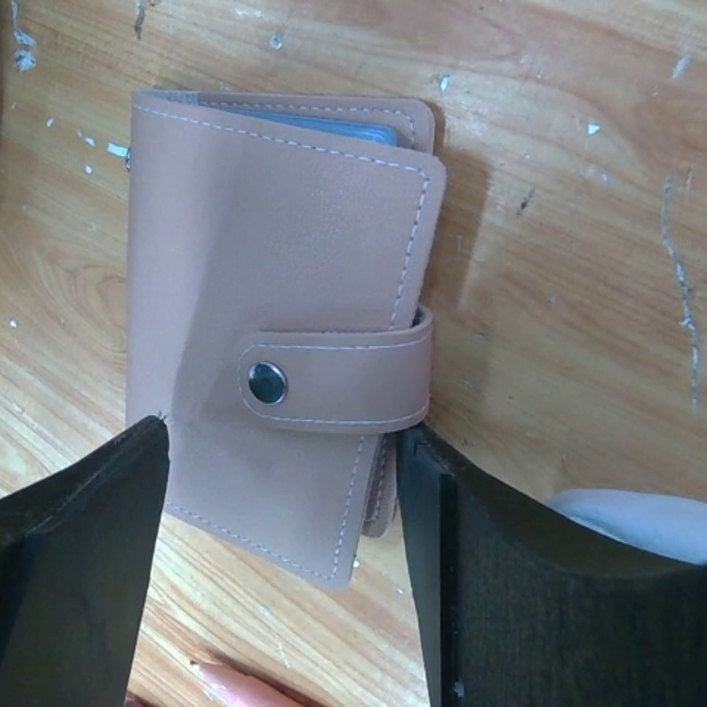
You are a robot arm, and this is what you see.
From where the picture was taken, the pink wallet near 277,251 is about 129 millimetres away.
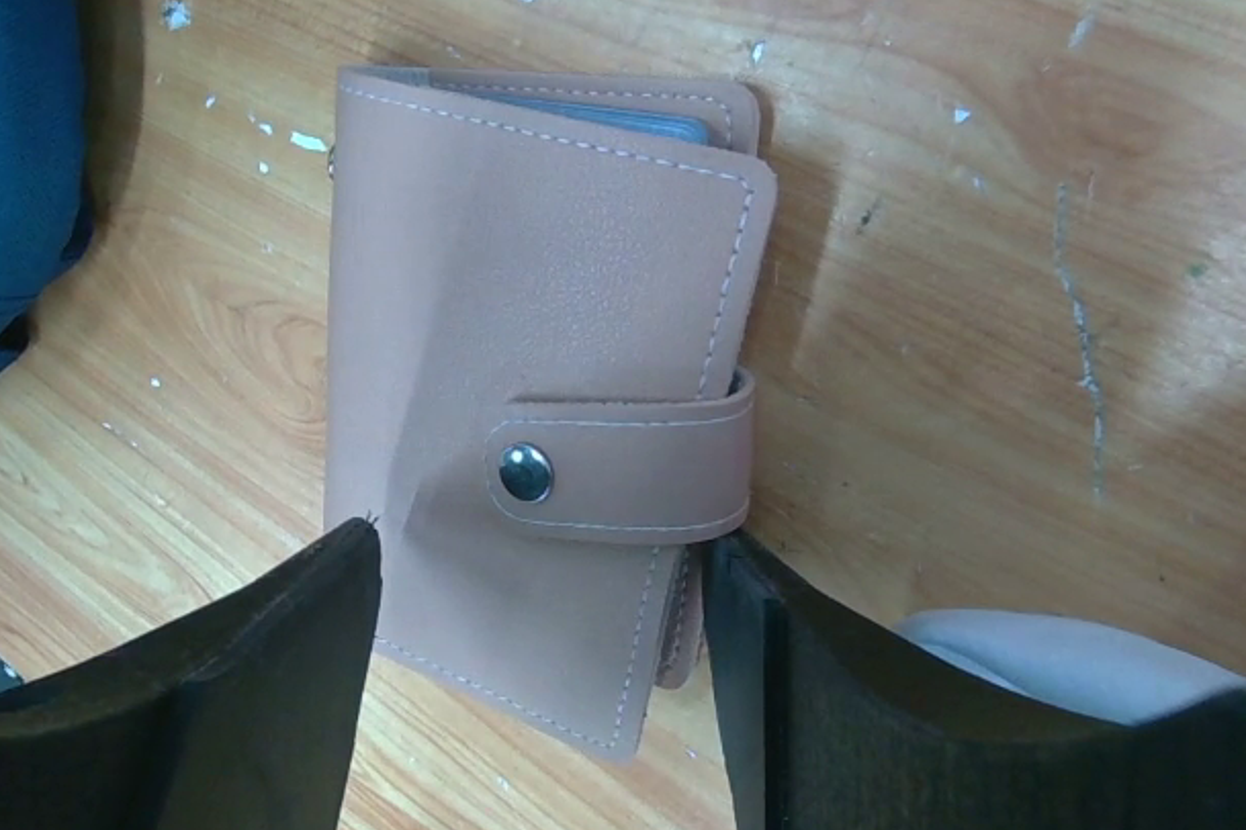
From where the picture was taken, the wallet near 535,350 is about 131 millimetres away.
